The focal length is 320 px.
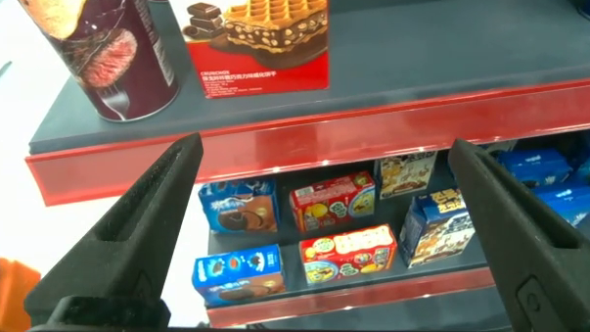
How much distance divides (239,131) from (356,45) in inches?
5.28

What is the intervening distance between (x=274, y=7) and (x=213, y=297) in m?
0.43

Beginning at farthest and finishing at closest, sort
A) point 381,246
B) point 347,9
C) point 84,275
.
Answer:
point 381,246 → point 347,9 → point 84,275

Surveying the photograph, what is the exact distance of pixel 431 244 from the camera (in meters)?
0.48

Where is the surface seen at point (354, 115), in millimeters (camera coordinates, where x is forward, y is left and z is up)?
(225, -42, 36)

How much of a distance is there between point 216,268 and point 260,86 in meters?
0.33

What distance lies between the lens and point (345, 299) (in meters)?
0.53

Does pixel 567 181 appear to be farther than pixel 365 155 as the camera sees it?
Yes

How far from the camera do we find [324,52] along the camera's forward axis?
0.22 metres

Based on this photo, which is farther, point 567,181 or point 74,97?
point 567,181

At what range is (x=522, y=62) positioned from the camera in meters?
0.25

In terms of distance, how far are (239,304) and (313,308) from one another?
0.12 meters

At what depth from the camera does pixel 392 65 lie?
0.838 feet

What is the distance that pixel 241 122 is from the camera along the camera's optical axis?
0.23 meters

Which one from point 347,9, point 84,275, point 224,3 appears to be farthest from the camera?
point 347,9

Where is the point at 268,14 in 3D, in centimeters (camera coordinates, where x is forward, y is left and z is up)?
(19.3, 1.6, 9.2)

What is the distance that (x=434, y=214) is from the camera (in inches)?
16.97

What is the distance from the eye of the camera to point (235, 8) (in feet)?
0.62

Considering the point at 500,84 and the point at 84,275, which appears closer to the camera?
the point at 84,275

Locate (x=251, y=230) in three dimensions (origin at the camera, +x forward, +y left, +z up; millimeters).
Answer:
(595, 79, -119)

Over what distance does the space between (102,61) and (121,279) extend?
0.596ft

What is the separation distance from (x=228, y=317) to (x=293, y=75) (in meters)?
0.44

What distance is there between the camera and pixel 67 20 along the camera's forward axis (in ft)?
0.60
